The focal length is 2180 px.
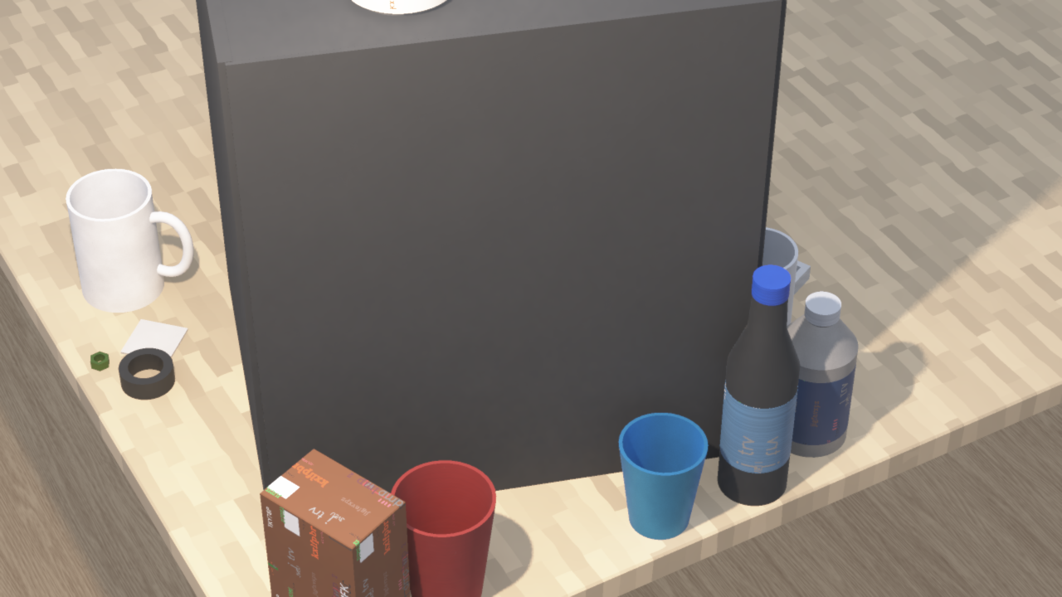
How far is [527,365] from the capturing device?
178.5 cm

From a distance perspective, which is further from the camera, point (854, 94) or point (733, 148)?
point (854, 94)

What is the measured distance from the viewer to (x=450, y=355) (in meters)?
1.76

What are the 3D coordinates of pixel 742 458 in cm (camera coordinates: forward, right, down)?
(182.7, 17.8, 13.4)

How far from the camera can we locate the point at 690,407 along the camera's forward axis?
1857mm

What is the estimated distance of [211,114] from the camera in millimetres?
1881

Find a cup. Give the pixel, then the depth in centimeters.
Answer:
(447, 511), 177.4 centimeters

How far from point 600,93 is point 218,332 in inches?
22.14

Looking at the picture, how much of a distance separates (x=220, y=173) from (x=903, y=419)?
63.8 centimetres

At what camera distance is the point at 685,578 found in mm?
2962

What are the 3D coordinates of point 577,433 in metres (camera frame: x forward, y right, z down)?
(1.848, 0.039, 0.114)

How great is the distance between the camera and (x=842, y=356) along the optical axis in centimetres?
184.0

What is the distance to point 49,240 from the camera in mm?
2129

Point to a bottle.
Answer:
(822,376)

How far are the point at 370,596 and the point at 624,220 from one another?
13.83 inches

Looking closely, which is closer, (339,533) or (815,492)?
(339,533)

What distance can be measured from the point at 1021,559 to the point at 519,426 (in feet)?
4.49

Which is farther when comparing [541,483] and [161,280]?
[161,280]

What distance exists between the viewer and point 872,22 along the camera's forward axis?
2418 mm
